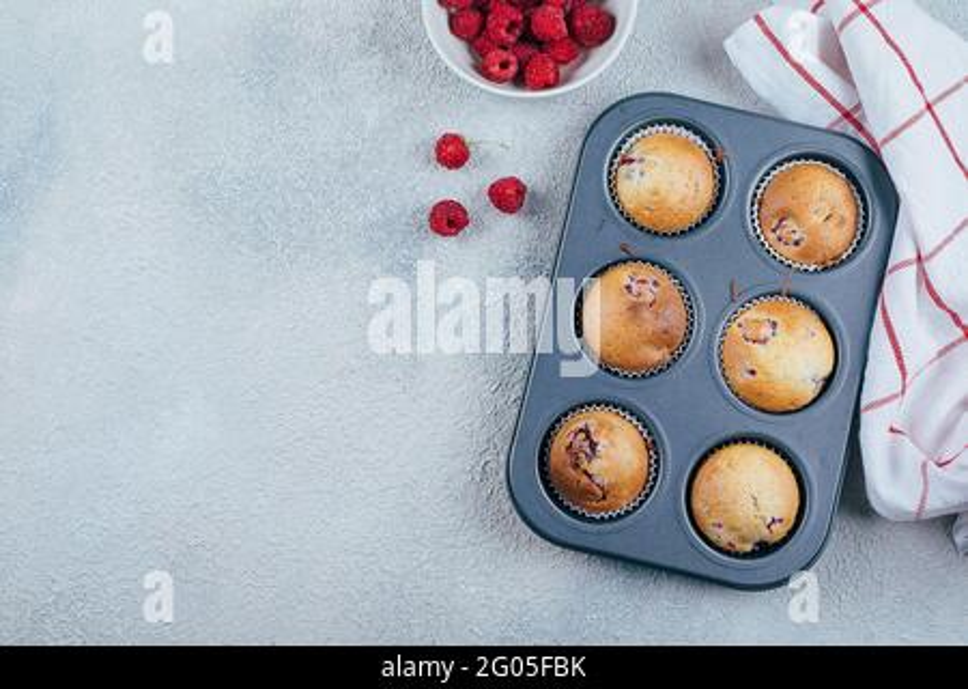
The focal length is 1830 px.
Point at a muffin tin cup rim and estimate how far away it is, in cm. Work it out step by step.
Pixel: (799, 485)
Opposite edges: (747, 436), (751, 560)
Apparent size = √((751 − 747)² + (560 − 436)²) = 124 px
Physical size ≈ 7.3 cm
Distance = focal length × physical size / apparent size = 1830 × 7.3 / 124 = 107.7 cm
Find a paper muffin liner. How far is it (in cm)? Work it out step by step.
Pixel: (648, 479)
Opposite edges: (543, 472), (657, 453)
Apparent size = √((657 − 543)² + (472 − 453)²) = 116 px
Physical size ≈ 6.7 cm
Distance = focal length × physical size / apparent size = 1830 × 6.7 / 116 = 105.7 cm
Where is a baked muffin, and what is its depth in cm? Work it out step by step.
Pixel: (633, 317)
Opposite edges: (627, 261), (642, 373)
Apparent size = √((642 − 627)² + (373 − 261)²) = 113 px
Physical size ≈ 6.5 cm
Distance = focal length × physical size / apparent size = 1830 × 6.5 / 113 = 105.3 cm
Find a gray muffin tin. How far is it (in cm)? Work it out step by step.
Pixel: (698, 373)
Opposite edges: (659, 563), (753, 115)
Apparent size = √((753 − 659)² + (563 − 115)²) = 458 px
Physical size ≈ 26.4 cm
Distance = focal length × physical size / apparent size = 1830 × 26.4 / 458 = 105.5 cm
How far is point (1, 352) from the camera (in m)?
1.143
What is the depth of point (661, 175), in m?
1.056
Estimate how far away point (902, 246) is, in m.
1.066
